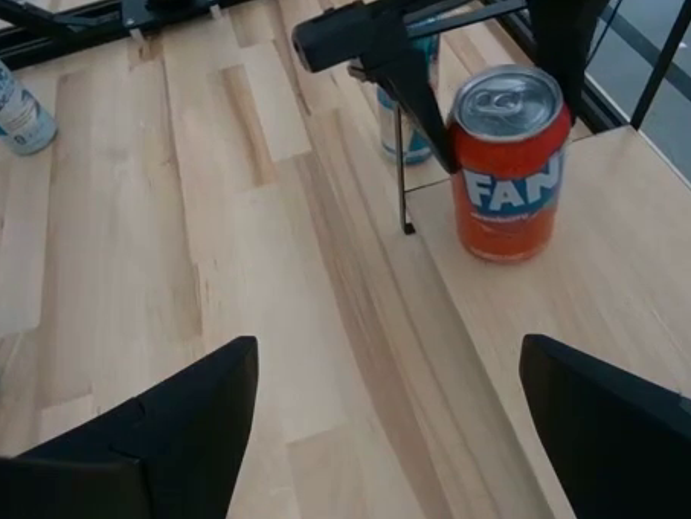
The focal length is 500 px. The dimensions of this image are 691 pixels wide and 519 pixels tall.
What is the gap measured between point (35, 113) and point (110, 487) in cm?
59.2

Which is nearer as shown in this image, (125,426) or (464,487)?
(125,426)

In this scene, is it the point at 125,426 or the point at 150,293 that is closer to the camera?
the point at 125,426

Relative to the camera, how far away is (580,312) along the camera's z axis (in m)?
0.318

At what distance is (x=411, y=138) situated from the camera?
0.436m

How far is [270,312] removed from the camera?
400 millimetres

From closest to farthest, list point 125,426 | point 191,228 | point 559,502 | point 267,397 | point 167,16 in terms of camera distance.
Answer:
point 125,426, point 559,502, point 267,397, point 191,228, point 167,16

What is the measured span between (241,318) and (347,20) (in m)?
0.254

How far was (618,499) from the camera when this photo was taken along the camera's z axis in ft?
0.242

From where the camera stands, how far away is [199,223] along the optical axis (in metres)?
0.460

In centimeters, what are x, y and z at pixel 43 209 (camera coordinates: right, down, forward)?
(-30.7, -5.0, 49.9)

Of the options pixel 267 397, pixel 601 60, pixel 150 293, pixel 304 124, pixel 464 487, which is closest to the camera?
pixel 464 487

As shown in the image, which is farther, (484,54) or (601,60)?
(601,60)

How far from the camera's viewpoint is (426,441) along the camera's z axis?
0.329m

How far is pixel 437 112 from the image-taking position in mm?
251

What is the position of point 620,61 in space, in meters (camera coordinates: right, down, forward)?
(0.960, -0.691, 1.706)

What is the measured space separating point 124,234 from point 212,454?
1.423ft

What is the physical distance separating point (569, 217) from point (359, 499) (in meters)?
0.246

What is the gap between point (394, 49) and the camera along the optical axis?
0.742ft

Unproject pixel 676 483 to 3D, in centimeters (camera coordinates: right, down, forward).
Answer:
(4.3, 2.9, 6.2)

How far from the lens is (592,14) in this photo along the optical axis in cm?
23.7

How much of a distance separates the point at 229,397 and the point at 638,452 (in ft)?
0.212
